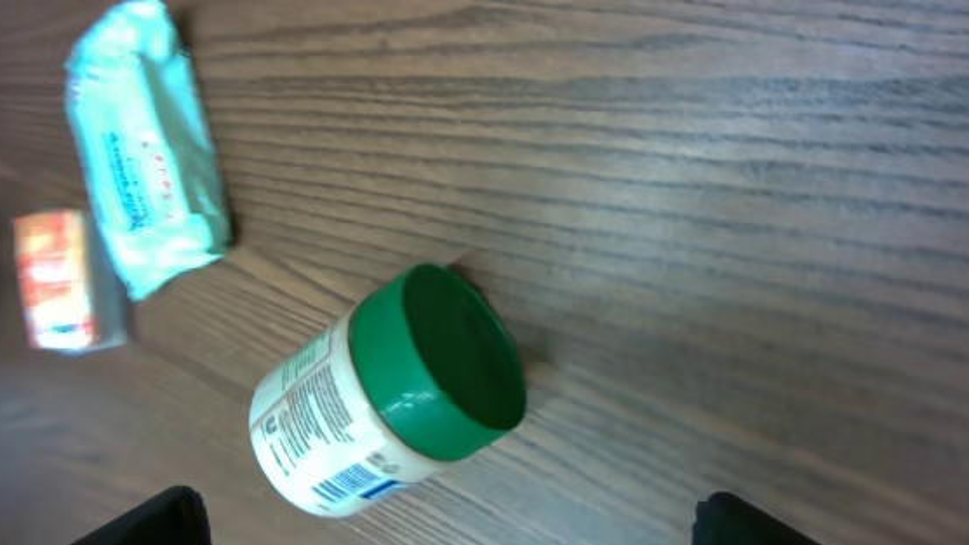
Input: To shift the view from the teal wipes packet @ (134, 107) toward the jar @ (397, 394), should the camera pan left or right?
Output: right
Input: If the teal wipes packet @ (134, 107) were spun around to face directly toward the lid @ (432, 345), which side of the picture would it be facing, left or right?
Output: right
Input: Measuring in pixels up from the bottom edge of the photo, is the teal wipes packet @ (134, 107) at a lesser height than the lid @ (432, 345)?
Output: no
